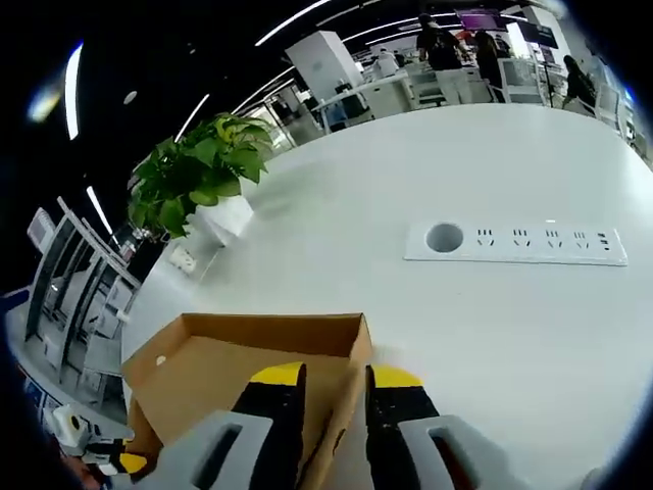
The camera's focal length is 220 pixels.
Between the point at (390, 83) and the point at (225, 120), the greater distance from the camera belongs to the point at (390, 83).
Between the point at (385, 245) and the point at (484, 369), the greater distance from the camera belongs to the point at (385, 245).
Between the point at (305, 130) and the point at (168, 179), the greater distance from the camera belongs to the point at (305, 130).
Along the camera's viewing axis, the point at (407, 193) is 29 centimetres out.
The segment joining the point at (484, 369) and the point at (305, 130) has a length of 557 centimetres.
